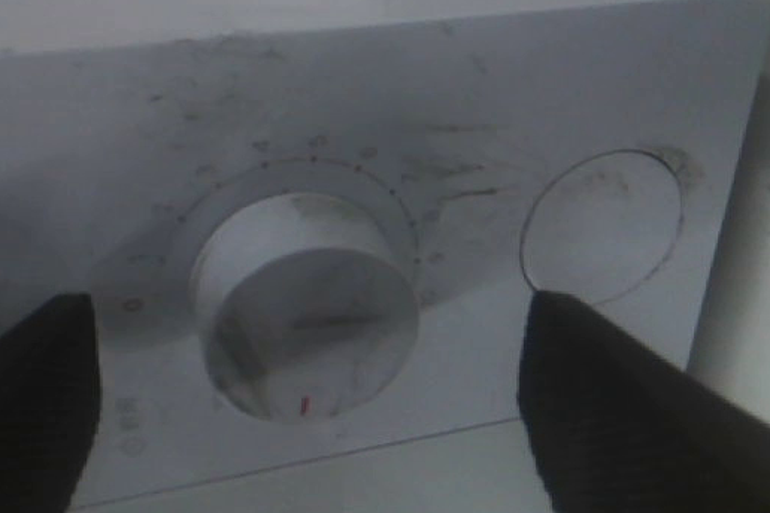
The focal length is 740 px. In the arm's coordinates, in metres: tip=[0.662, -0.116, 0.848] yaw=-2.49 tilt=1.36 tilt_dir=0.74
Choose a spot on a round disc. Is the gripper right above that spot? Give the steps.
Round disc: pixel (603, 215)
Spot straight below the gripper: (307, 348)
Gap right in the image ≈ -0.017 m (measured in the arm's xy plane; from this camera angle, the point appears right of the landing spot)
Gap up in the image ≈ 0.008 m
Image right, in the arm's axes = (cos(yaw), sin(yaw)) = (cos(-2.49), sin(-2.49)) = (-0.795, -0.606)
Image up, in the arm's axes = (-sin(yaw), cos(yaw)) = (0.606, -0.795)
Move = gap right · image right + gap up · image up = -0.017 · (-0.795, -0.606) + 0.008 · (0.606, -0.795) = (0.018, 0.004) m
Goal = tip + move = (0.662, -0.116) + (0.018, 0.004) = (0.680, -0.112) m
Length of the move = √(0.018² + 0.004²) = 0.018 m
Lined up (within 0.02 m)? 0.018 < 0.02, so yes
